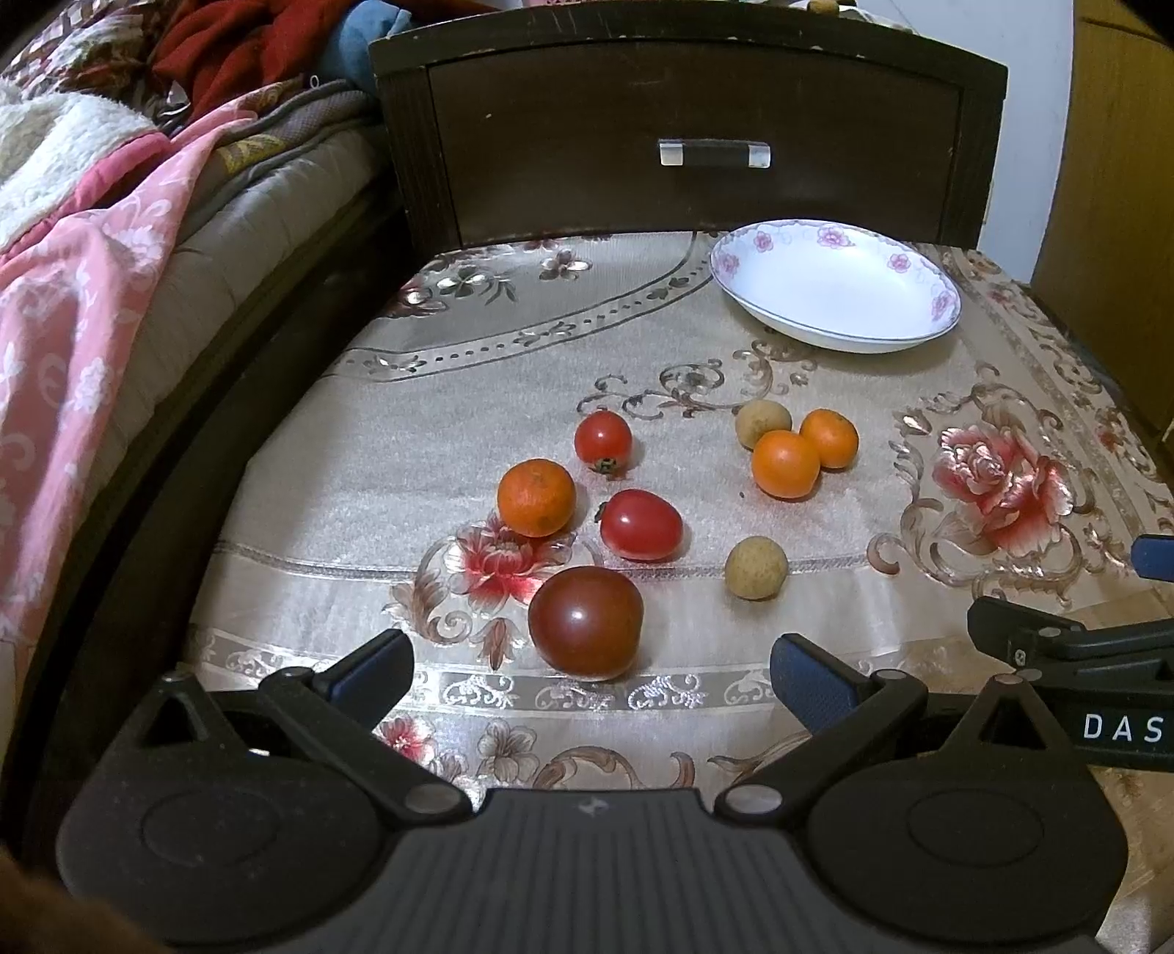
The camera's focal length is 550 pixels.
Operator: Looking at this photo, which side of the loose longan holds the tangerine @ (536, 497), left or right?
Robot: Left.
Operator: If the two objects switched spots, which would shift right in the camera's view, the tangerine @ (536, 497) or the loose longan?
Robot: The tangerine.
